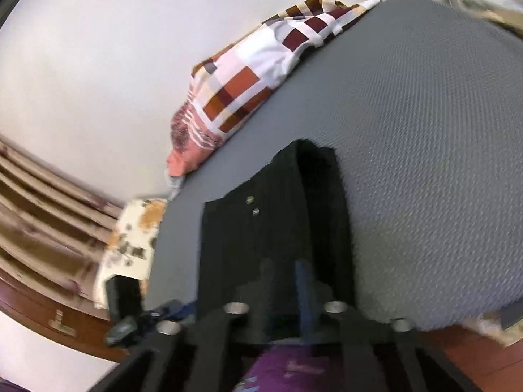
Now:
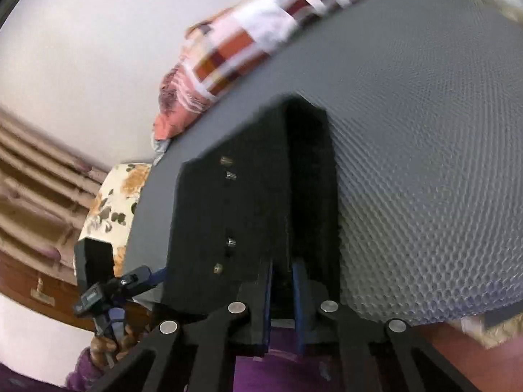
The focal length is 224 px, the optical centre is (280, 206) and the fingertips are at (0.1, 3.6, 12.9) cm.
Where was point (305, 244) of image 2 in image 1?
[324, 267]
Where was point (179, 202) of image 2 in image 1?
[204, 239]
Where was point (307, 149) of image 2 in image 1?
[319, 186]
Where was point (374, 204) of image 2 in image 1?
[382, 228]
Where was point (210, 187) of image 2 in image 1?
[232, 223]
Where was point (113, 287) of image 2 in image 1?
[144, 320]
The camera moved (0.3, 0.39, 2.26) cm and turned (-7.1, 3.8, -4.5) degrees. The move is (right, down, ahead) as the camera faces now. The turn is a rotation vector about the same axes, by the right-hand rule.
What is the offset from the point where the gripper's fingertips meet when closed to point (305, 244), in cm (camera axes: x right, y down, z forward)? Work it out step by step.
Match in image 1: (324, 267)
Lens distortion: small
With the camera's turn undone = (324, 267) rotated by (7.1, -3.8, 4.5) degrees = (304, 240)
Parallax in y = 240 - 244 = -4 px, too small to triangulate
Estimated depth ≈ 13.6 cm
Right of the camera = (x - centre x) * depth / focal length = (305 - 280) * 13.6 / 224 = 1.5 cm
Down from the camera = (y - centre y) * depth / focal length = (244 - 206) * 13.6 / 224 = 2.3 cm
From the fingertips = (right, down, depth) - fingertips = (1.5, 2.3, 13.6) - (0.1, 3.6, 12.9) = (1.4, -1.3, 0.7) cm
Would closing now pinch that exact spot? maybe
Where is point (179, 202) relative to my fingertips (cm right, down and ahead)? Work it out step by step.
Match in image 1: (204, 239)
Lens distortion: small
With the camera's turn undone = (204, 239) rotated by (7.1, -3.8, 4.5) degrees = (186, 205)
Parallax in x = 186 - 179 = 7 px, too small to triangulate
Estimated depth ≈ 27.9 cm
Right of the camera ≈ -13.5 cm
Down from the camera ≈ -0.5 cm
From the fingertips = (right, down, depth) - fingertips = (-13.5, -0.5, 27.9) - (0.1, 3.6, 12.9) = (-13.6, -4.1, 15.0) cm
Would closing now pinch that exact spot? no
